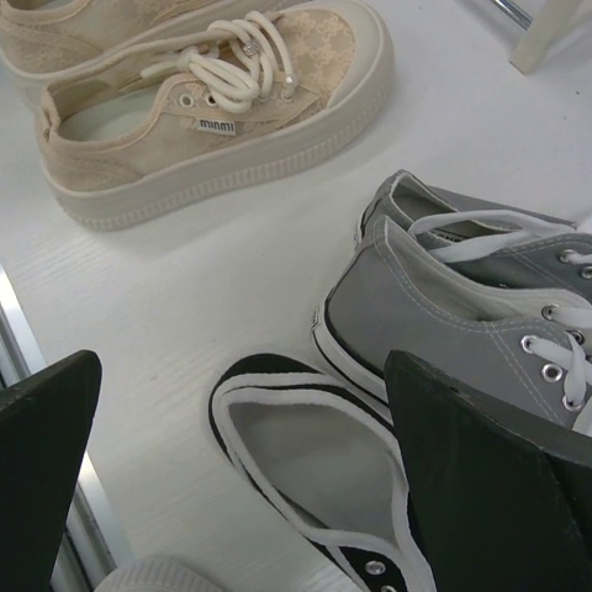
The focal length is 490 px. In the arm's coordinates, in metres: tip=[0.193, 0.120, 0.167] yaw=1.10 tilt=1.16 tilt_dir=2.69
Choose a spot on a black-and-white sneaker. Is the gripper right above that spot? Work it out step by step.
Black-and-white sneaker: at (311, 444)
Where the gripper would land: (247, 390)
Gap right in the image ~ 0.036 m
Gap up in the image ~ -0.024 m
Image right, in the arm's axes = (cos(yaw), sin(yaw)) = (cos(1.10), sin(1.10)) = (0.454, 0.891)
Image up, in the arm's axes = (-sin(yaw), cos(yaw)) = (-0.891, 0.454)
Move = gap right * image right + gap up * image up = 0.036 * (0.454, 0.891) + (-0.024) * (-0.891, 0.454) = (0.038, 0.021) m
Goal = tip + move = (0.193, 0.120) + (0.038, 0.021) = (0.231, 0.141) m
Distance to move = sqrt(0.038**2 + 0.021**2) = 0.043 m
Lined up (within 0.02 m)? 0.043 >= 0.02, so no
